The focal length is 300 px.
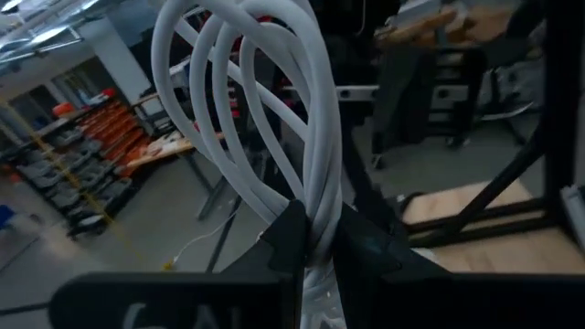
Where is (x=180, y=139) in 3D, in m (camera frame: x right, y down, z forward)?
(-1.022, -0.247, 2.647)

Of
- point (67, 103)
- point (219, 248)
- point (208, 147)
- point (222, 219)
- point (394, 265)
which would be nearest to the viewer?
point (394, 265)

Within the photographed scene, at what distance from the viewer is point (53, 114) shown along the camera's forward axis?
12.529ft

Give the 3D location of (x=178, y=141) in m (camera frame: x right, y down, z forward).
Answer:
(-1.028, -0.229, 2.621)

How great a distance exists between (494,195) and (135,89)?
18.537ft

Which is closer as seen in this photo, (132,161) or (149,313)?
(149,313)

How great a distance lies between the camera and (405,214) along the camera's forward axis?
2.670 feet

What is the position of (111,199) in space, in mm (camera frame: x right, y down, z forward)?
(-2389, 428, 3843)

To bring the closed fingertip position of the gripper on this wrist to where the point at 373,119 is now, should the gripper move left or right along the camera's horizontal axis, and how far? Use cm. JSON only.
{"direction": "right", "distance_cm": 4.5}

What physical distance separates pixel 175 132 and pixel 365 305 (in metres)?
2.979

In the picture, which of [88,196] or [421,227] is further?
[88,196]

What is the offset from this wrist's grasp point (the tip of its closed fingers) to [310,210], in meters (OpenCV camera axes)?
(-0.005, -0.005, -0.016)

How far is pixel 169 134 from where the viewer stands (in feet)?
9.302

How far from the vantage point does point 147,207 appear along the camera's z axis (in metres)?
3.661

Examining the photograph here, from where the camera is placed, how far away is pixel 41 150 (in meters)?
3.236

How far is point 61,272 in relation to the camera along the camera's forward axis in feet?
10.176

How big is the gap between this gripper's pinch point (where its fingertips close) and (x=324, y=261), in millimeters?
18

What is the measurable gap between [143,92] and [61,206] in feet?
8.031

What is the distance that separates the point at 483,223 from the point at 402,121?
2.116ft

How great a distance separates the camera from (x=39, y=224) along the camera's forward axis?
4.478m

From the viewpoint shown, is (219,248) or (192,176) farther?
(192,176)

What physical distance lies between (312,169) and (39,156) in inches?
165.17

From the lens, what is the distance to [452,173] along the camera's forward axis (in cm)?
230.4

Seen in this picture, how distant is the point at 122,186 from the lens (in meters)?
4.081

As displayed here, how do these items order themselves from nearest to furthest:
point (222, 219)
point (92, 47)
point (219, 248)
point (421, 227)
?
point (421, 227), point (219, 248), point (222, 219), point (92, 47)

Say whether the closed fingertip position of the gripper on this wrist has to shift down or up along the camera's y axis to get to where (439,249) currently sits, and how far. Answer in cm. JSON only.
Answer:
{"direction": "down", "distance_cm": 17.9}

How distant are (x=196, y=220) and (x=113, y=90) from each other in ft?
9.753
